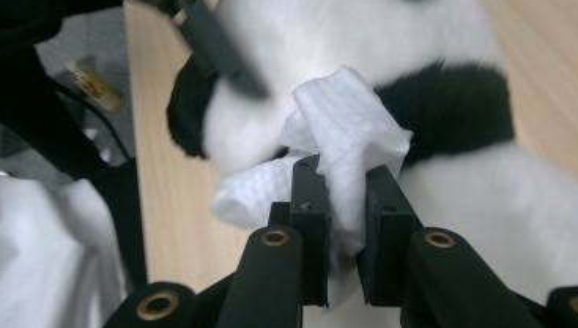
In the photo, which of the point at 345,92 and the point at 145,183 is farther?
the point at 145,183

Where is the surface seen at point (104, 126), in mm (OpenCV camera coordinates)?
(-624, -126, 1180)

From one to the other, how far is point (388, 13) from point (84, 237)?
1.029 ft

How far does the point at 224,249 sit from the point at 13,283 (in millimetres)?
187

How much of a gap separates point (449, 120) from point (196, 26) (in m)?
0.094

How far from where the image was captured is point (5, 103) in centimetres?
38.2

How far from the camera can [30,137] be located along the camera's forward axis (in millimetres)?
439

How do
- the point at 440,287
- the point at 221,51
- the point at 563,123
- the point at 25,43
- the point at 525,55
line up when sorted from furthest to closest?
the point at 25,43
the point at 525,55
the point at 563,123
the point at 221,51
the point at 440,287

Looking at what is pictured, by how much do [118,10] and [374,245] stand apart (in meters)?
1.715

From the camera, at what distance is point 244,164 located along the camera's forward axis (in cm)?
11.3

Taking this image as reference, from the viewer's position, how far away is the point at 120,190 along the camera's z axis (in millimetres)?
357

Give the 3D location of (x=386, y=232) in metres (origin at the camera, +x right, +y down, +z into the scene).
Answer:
(0.021, 0.015, 0.073)

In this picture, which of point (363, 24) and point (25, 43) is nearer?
point (363, 24)

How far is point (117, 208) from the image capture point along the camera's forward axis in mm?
343

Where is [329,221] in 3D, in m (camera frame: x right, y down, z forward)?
(0.010, 0.013, 0.079)

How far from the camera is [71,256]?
10.95 inches

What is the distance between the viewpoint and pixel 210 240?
22.5 centimetres

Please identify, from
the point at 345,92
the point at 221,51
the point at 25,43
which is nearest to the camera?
the point at 345,92

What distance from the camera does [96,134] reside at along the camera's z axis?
1.174 m

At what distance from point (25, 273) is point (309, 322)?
0.238m

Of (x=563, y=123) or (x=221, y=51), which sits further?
(x=563, y=123)

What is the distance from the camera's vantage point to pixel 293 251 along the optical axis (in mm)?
66

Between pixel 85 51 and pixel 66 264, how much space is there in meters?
1.385
